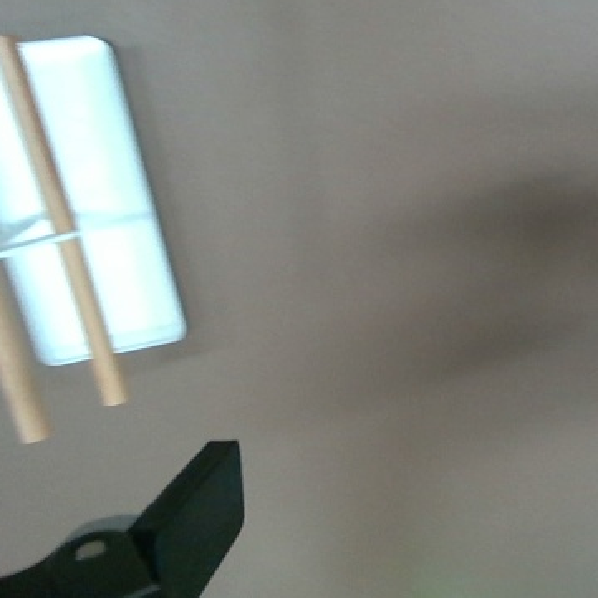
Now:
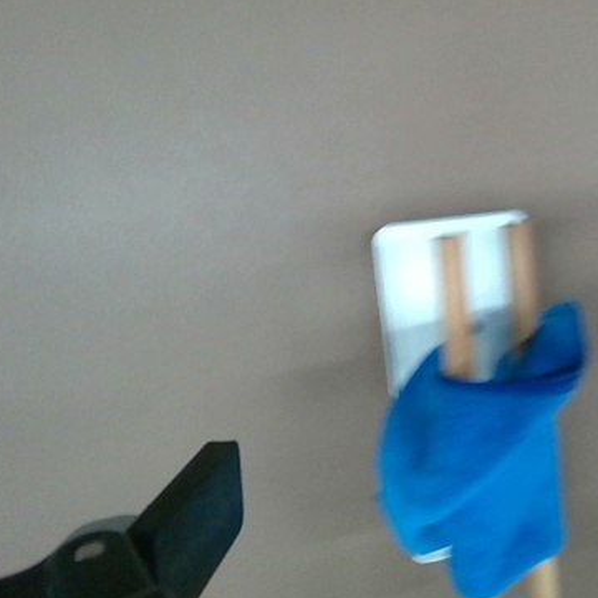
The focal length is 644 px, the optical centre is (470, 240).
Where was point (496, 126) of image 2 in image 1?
out of view
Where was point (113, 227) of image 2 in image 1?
out of view
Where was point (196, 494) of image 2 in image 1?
on the gripper
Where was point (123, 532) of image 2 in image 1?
on the gripper
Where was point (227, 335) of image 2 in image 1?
out of view
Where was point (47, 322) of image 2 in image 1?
out of view
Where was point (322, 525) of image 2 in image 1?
out of view
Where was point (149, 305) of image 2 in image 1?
out of view
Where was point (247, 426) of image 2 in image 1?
out of view
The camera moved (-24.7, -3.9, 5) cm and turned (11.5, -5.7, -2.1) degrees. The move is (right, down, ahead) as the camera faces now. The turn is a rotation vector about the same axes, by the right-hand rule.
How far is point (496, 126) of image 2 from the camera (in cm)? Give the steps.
Match in image 1: out of view, so can't triangulate
Estimated depth ≈ 45.4 cm
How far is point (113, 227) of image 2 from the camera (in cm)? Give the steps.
Match in image 1: out of view, so can't triangulate
Estimated depth ≈ 41.8 cm
